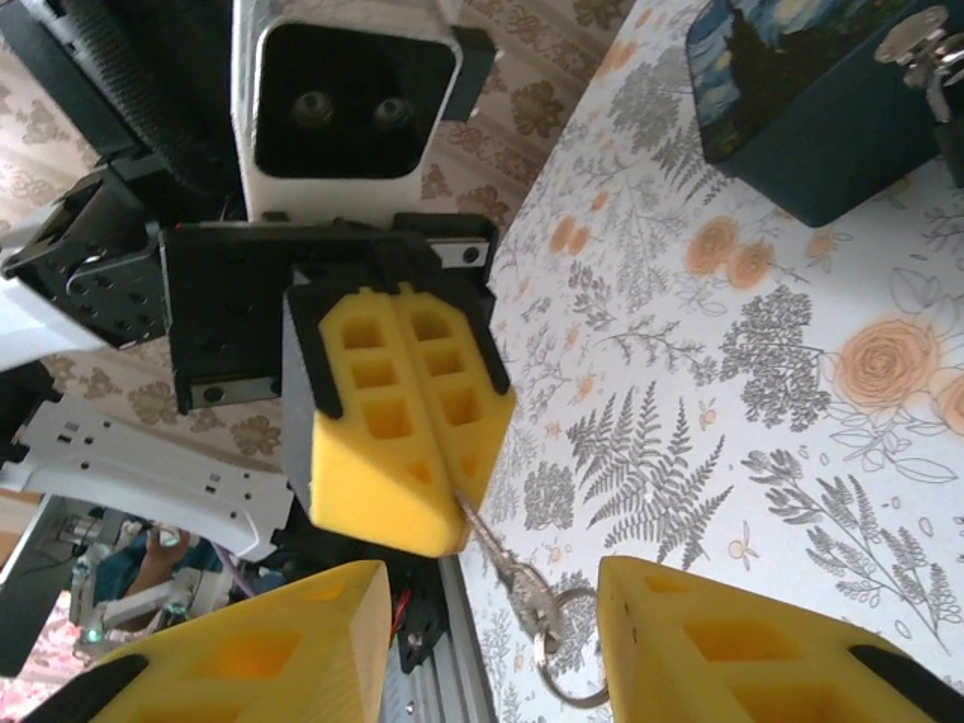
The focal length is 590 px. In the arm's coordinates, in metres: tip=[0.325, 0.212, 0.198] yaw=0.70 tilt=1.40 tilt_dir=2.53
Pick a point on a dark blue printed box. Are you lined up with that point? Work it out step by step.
Dark blue printed box: pixel (806, 98)
Going straight down, the gripper lands: right of the picture
Offset right in the picture ≈ 0.077 m, ignoring height (the point only appears left of the landing spot because of the viewpoint)
Offset up in the picture ≈ 0.203 m
Picture right, in the arm's axes = (cos(yaw), sin(yaw)) = (cos(0.70), sin(0.70)) = (0.765, 0.644)
Picture up, in the arm's axes = (-sin(yaw), cos(yaw)) = (-0.644, 0.765)
Move = offset right × picture right + offset up × picture up = 0.077 × (0.765, 0.644) + 0.203 × (-0.644, 0.765) = (-0.072, 0.205) m
Goal = tip + move = (0.325, 0.212) + (-0.072, 0.205) = (0.253, 0.417) m
Distance to move = √((-0.072)² + 0.205²) = 0.217 m
Lined up (within 0.02 m)? 0.217 ≥ 0.02, so no
